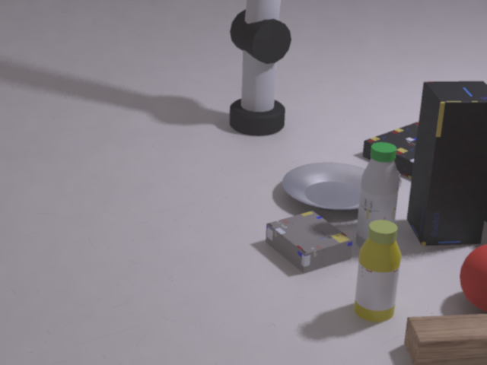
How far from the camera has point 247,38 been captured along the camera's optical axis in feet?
4.546

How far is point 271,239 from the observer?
3.720 ft

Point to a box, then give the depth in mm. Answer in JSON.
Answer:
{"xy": [450, 164], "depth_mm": 1103}

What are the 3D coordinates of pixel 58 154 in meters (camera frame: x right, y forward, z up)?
(-0.275, 1.364, 0.041)

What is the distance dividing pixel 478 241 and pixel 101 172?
20.91 inches

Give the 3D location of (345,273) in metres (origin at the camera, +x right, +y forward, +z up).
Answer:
(0.122, 1.089, -0.108)

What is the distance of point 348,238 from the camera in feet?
3.633

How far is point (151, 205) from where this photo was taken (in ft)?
4.028

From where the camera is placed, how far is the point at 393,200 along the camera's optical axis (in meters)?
1.110

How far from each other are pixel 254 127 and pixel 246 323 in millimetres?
507

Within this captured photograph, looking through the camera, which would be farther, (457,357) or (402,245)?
(402,245)

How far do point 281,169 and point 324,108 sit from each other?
0.850 feet

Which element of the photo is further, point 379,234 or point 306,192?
point 306,192

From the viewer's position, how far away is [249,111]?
1.447 metres

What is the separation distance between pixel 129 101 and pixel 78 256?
0.513 m

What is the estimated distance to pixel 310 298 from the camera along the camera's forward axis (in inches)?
40.88

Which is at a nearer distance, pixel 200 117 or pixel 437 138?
pixel 437 138

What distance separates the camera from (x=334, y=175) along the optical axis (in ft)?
4.287
